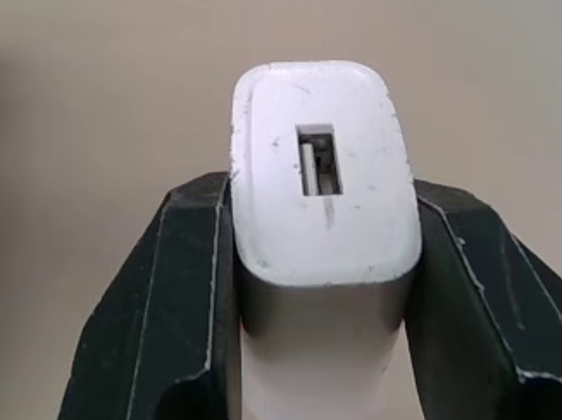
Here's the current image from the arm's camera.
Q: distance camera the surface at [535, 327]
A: 6.5 cm.
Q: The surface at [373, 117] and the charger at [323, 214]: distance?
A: 1.7 cm.
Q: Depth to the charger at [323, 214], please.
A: 7.9 cm.
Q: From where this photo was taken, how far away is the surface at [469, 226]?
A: 7.5 cm.
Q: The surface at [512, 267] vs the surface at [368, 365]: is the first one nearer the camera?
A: Yes.
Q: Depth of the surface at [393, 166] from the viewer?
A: 8.3 cm.
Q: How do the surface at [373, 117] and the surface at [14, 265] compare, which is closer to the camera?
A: The surface at [373, 117].
